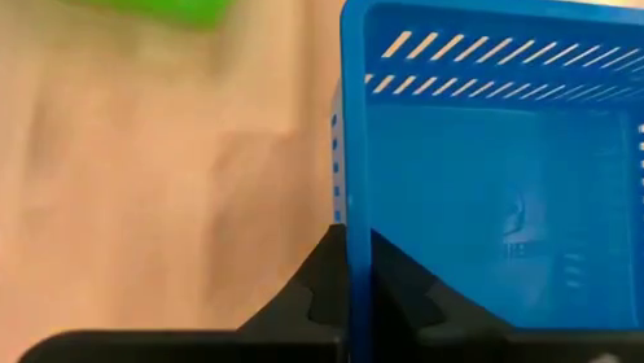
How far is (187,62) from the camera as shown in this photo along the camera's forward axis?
229 mm

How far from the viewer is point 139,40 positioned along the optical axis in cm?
22.4

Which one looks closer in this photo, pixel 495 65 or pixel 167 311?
pixel 495 65

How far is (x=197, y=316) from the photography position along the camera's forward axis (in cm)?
21.2

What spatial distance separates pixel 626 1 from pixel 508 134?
0.789 ft

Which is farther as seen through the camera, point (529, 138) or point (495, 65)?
point (529, 138)

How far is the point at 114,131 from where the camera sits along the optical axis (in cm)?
21.4

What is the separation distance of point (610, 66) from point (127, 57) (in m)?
0.219

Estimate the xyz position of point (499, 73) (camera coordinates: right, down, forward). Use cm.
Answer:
(6.1, -3.7, 14.5)

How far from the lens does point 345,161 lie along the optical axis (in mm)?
89

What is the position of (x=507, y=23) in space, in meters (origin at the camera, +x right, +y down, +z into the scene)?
(0.049, -0.042, 0.110)

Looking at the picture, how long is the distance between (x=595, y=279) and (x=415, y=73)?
12.8 centimetres

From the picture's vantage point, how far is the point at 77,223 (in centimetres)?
20.4

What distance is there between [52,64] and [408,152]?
185 millimetres

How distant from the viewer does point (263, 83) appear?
0.238 meters

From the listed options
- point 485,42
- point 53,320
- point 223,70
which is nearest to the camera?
point 485,42

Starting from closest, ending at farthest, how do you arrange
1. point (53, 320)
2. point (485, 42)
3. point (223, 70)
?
point (485, 42) → point (53, 320) → point (223, 70)

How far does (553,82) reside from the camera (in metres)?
0.155

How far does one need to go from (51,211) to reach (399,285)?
19.4 centimetres

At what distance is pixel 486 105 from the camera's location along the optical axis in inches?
6.97

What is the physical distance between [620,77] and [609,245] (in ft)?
0.260

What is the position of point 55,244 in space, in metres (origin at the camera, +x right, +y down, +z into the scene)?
(-0.129, 0.030, 0.200)

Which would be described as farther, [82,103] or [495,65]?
[82,103]
